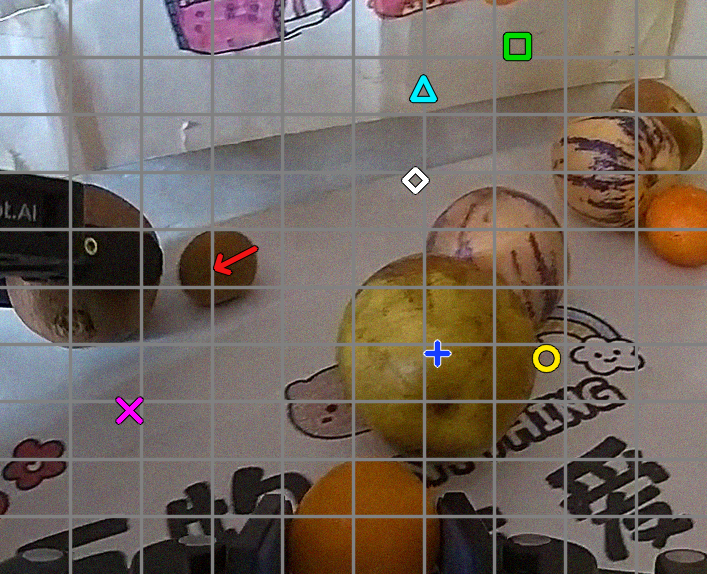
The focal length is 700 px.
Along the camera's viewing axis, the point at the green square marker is 0.32 metres out.
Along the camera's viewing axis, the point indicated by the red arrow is 0.25 metres out.
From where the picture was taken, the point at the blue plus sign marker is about 0.16 metres away.
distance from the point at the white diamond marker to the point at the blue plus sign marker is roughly 0.18 metres
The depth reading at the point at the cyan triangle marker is 0.31 metres.
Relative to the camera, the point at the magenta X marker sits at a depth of 0.21 metres.
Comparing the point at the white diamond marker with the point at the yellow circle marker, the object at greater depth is the point at the white diamond marker.
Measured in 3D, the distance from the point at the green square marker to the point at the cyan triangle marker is 0.05 metres.
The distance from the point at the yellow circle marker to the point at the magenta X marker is 0.13 metres.
